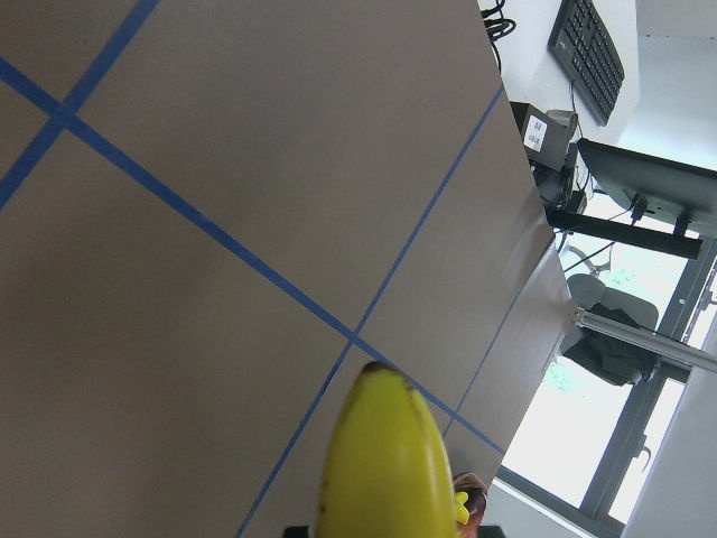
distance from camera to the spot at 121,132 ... 35.0 centimeters
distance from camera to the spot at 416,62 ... 55.3 centimeters
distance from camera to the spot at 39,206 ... 32.6 centimeters
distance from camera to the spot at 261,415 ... 54.4 centimeters
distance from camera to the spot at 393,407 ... 13.9 centimeters
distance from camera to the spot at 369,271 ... 60.8 centimeters
